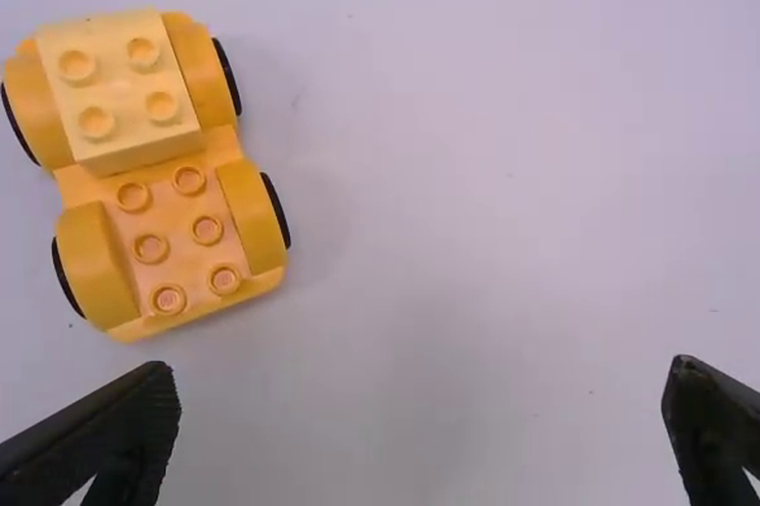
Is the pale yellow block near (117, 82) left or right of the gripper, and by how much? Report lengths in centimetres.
8.0 cm left

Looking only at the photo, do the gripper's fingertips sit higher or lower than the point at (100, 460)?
Higher

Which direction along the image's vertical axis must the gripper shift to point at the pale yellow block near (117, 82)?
Up

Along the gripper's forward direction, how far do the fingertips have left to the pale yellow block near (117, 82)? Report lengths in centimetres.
6.4 cm

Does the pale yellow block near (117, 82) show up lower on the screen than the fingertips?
No

